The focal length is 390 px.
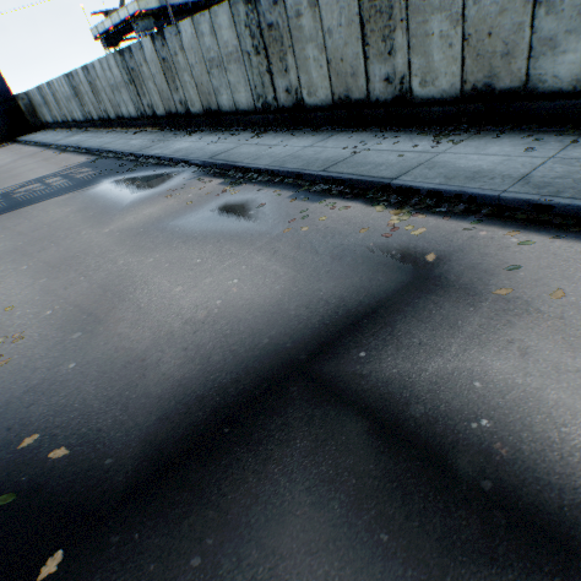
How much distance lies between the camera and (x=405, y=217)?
5857 mm

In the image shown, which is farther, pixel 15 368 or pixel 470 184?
pixel 470 184

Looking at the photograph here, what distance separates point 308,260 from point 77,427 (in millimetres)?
3323

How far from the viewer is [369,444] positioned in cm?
278

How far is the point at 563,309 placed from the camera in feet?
11.5

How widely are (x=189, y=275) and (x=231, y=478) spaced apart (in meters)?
3.63

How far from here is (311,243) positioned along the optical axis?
230 inches

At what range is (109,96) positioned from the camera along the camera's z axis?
2335 cm

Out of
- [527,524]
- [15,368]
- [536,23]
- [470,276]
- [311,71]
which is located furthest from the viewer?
[311,71]

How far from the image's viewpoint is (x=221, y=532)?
2472 mm

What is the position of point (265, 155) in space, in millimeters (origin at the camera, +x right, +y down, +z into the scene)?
(-630, -3422, 10368)

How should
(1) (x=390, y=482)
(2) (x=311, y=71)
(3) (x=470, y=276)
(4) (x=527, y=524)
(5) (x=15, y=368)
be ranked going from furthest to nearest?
(2) (x=311, y=71) > (5) (x=15, y=368) > (3) (x=470, y=276) > (1) (x=390, y=482) > (4) (x=527, y=524)

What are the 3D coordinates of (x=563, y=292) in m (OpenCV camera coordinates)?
(2.60, 0.03, 3.69)

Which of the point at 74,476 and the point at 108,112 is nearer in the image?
the point at 74,476

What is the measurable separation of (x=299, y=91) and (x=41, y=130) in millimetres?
41518

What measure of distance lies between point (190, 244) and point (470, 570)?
606cm

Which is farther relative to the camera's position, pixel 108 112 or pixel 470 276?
pixel 108 112

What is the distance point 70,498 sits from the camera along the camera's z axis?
9.78 ft

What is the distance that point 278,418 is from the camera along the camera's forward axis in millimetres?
3179

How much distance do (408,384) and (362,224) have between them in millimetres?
3313

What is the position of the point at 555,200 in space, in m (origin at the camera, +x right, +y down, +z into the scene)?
(3.25, -1.08, 4.82)

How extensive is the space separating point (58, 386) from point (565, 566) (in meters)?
4.63

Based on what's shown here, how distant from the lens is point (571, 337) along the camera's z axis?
3191mm
